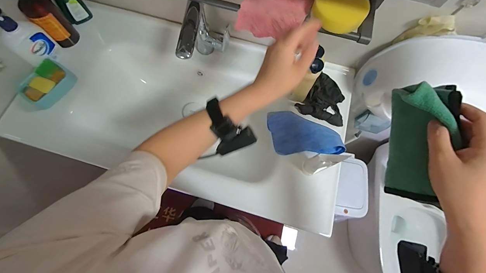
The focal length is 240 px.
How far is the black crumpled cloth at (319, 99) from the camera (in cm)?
66.5
